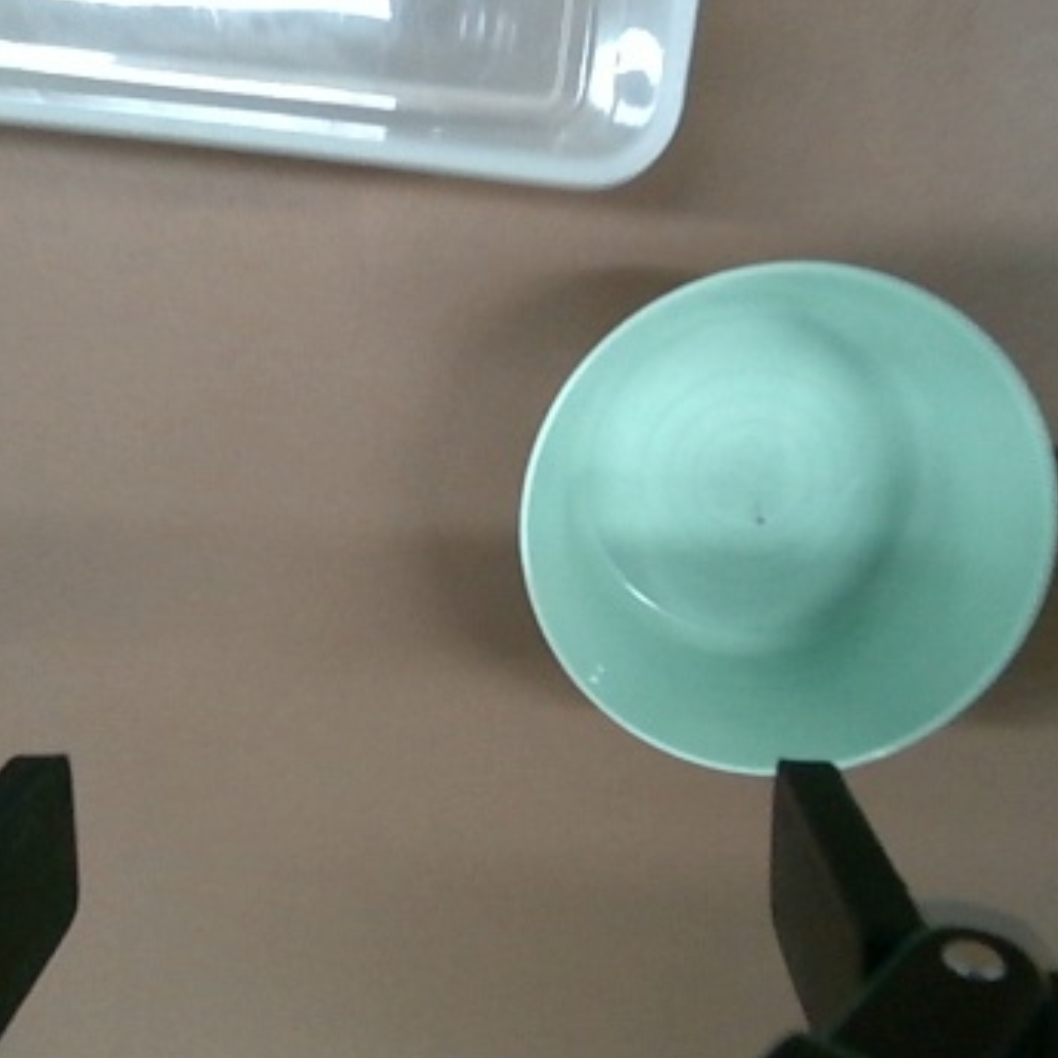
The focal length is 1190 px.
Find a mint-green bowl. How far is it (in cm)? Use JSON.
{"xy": [789, 498], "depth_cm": 30.8}
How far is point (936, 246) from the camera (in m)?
0.296
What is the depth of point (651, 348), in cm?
29.8
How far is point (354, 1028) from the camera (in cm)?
33.8
